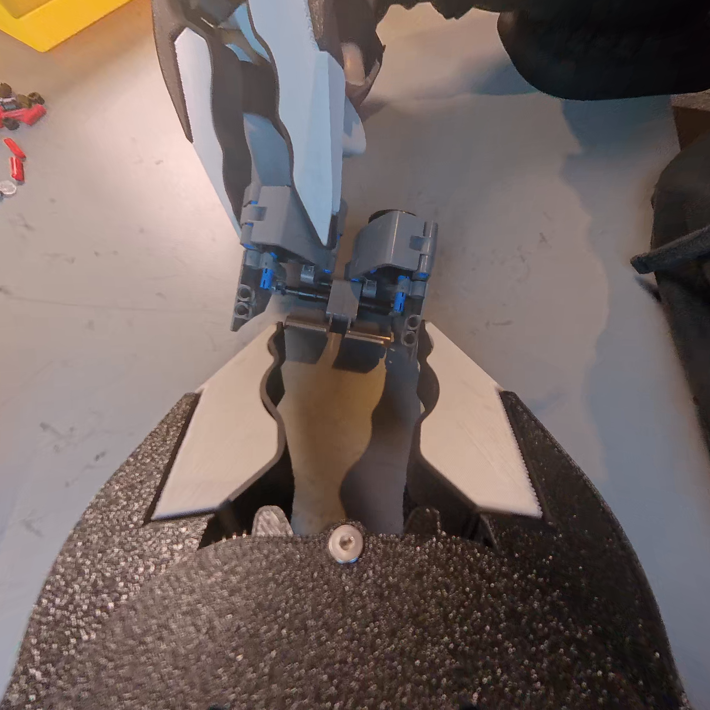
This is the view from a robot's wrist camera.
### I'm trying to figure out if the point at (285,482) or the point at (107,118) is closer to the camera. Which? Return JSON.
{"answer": "point at (285,482)"}

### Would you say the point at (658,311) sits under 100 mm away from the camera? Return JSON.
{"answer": false}

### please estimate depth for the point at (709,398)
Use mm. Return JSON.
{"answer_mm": 155}

